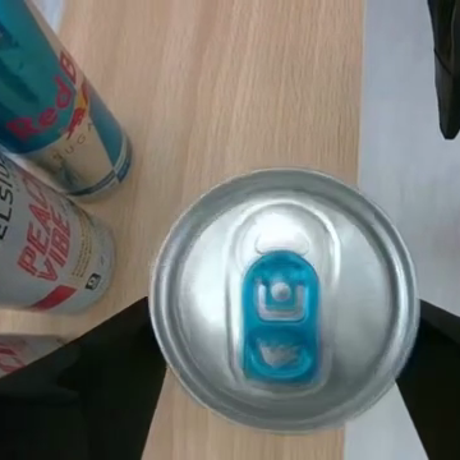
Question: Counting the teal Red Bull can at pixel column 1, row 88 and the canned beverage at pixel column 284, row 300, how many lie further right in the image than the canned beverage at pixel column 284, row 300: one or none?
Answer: None.

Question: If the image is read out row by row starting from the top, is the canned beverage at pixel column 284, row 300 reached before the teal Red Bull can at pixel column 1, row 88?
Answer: No.

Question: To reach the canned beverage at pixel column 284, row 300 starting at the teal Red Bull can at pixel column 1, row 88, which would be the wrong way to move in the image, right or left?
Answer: Left.

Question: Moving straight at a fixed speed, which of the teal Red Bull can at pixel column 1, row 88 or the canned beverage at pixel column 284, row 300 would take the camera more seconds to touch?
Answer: The teal Red Bull can.

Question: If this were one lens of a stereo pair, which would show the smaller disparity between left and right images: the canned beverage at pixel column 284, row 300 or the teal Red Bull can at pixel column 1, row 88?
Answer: The teal Red Bull can.

